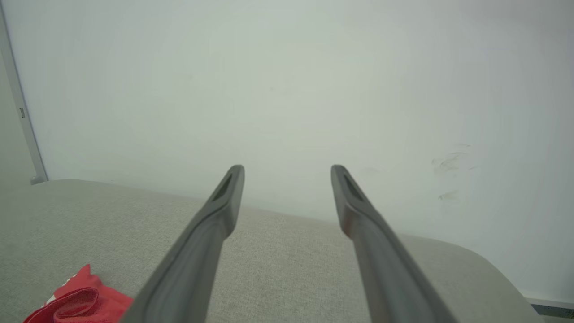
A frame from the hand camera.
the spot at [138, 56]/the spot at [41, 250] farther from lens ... spot at [138, 56]
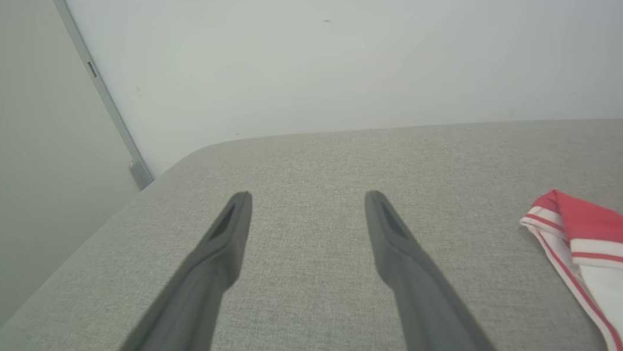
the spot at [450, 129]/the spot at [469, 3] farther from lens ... spot at [469, 3]
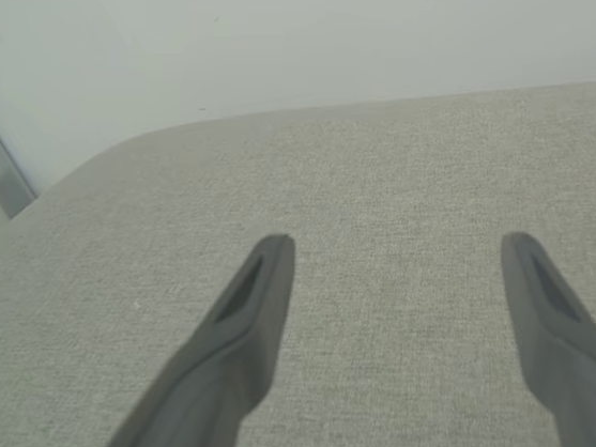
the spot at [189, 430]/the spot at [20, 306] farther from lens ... spot at [20, 306]
